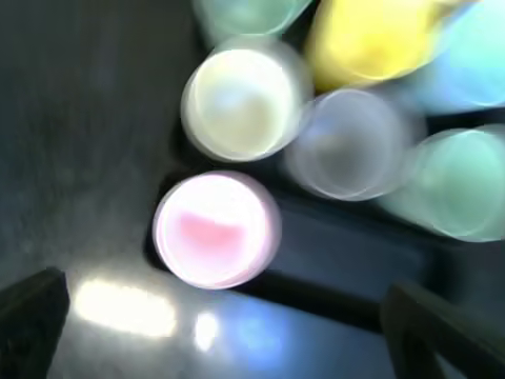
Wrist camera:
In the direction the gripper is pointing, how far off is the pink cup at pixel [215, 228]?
14.0 cm

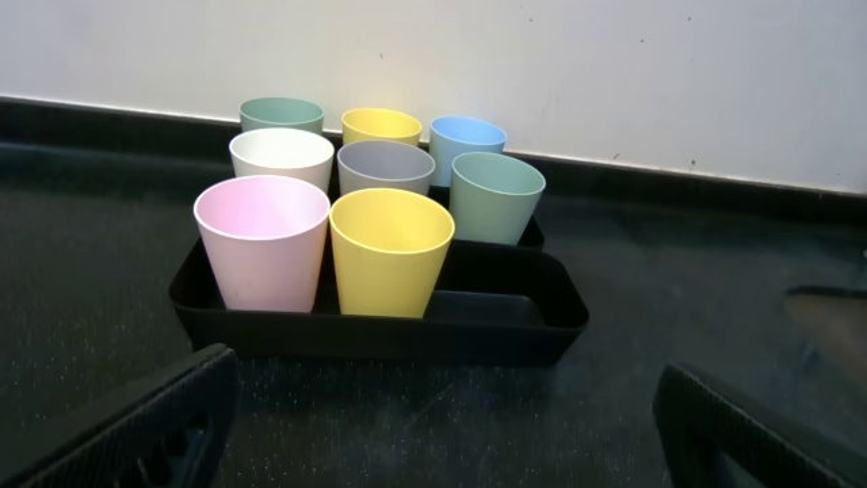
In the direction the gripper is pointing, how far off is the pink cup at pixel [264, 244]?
13.2 cm

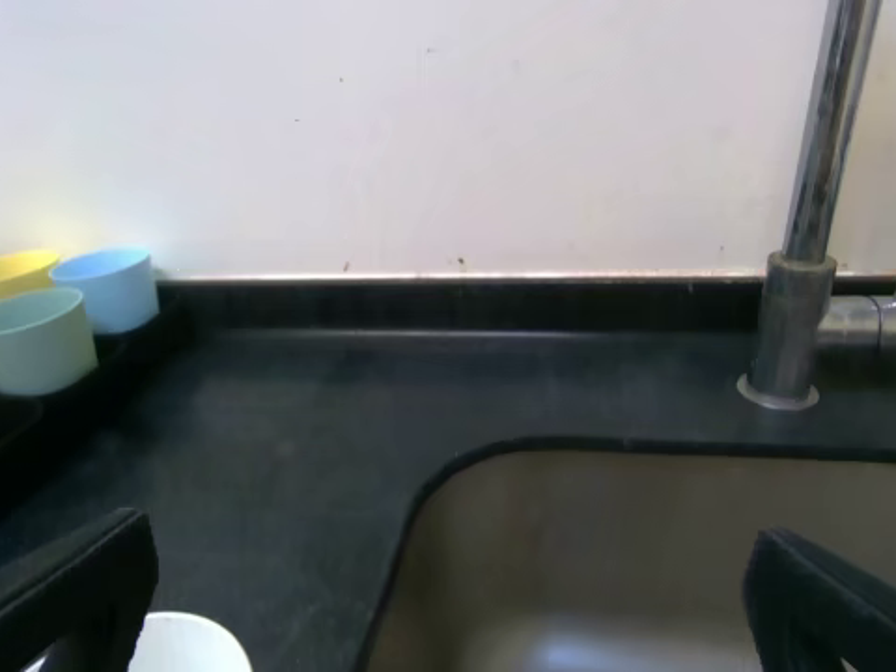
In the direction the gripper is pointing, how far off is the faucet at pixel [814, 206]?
26.1 cm

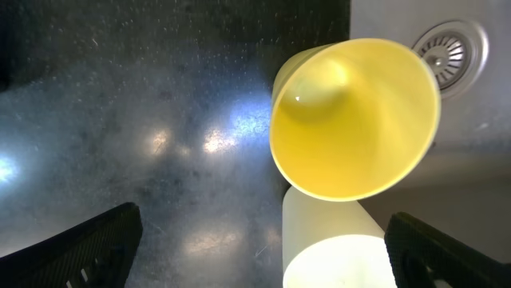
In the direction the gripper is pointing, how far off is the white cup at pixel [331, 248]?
3.5 cm

